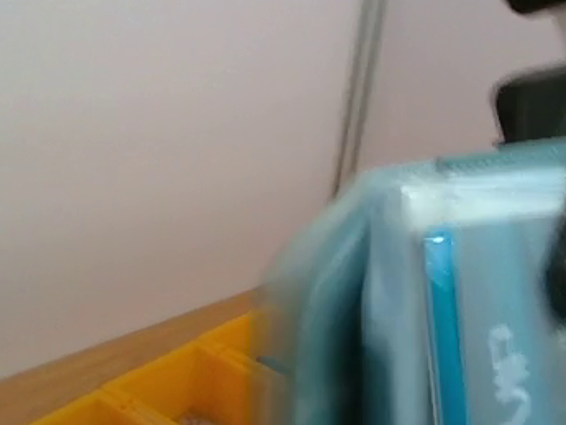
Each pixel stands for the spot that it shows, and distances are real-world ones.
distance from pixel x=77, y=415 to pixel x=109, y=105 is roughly 31.4 centimetres
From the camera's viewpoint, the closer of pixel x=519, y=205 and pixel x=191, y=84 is pixel x=519, y=205.
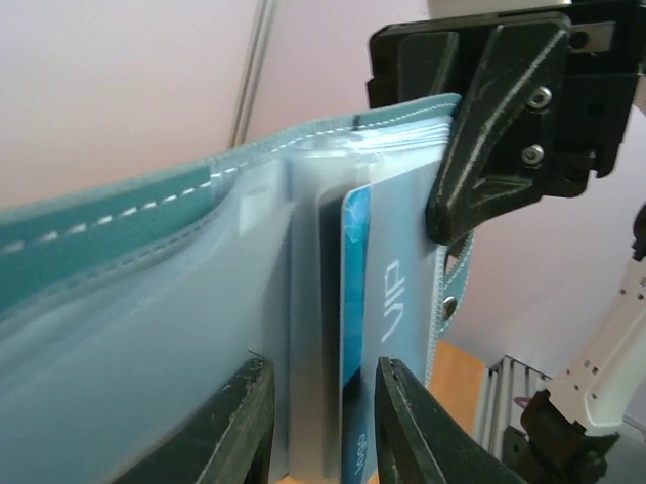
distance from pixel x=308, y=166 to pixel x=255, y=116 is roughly 87.0 centimetres
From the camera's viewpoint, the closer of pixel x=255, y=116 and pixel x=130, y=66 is pixel x=130, y=66.
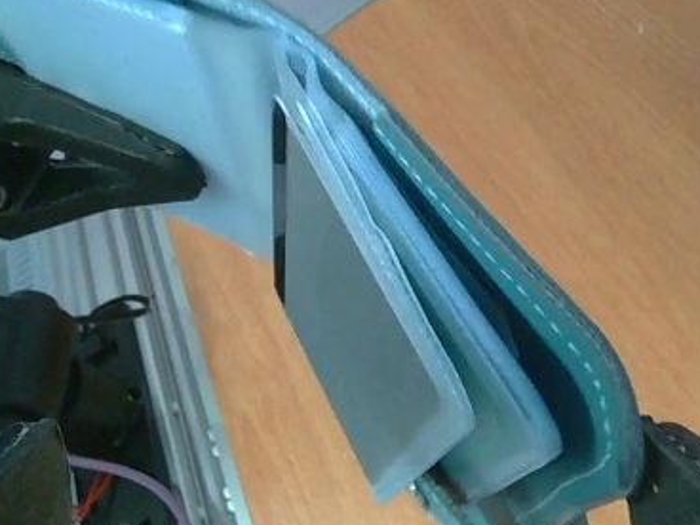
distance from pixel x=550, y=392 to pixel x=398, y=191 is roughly 3.3 centimetres
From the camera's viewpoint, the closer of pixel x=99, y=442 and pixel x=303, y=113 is pixel x=303, y=113.
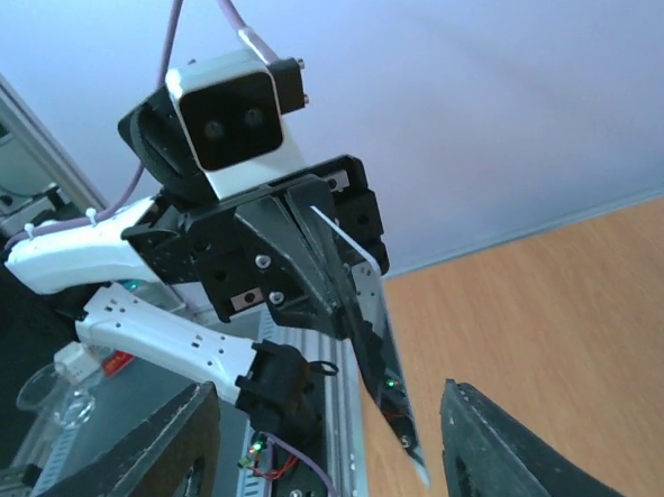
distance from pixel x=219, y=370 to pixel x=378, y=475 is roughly 22.1 centimetres
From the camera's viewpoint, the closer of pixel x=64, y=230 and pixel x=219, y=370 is pixel x=64, y=230.
